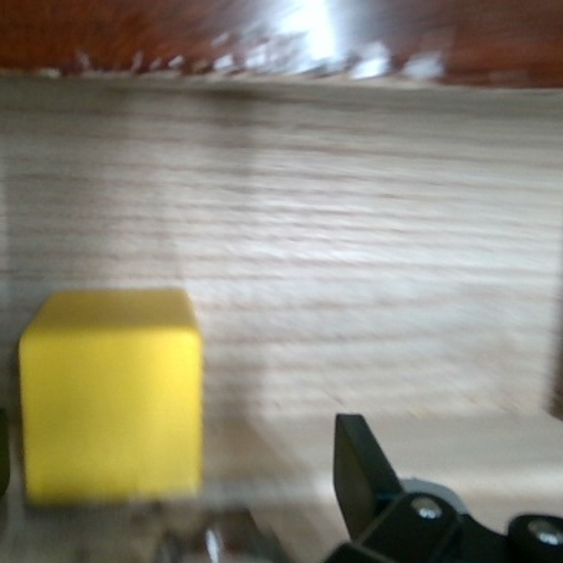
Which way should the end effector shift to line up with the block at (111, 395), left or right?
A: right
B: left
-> B: left
